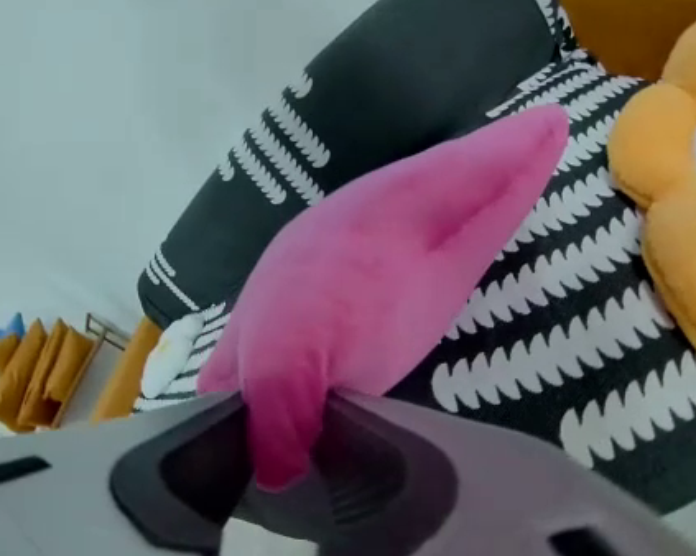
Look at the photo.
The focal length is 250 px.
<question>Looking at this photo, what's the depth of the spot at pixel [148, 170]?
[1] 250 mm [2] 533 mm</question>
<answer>2</answer>
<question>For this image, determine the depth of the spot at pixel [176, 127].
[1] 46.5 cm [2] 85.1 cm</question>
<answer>1</answer>
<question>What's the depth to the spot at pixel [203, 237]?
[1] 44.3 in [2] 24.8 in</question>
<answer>2</answer>
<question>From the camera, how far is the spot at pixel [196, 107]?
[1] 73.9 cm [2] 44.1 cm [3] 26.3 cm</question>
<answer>2</answer>
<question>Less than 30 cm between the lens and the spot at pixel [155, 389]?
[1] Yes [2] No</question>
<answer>2</answer>
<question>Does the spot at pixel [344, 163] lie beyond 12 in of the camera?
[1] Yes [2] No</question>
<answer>1</answer>
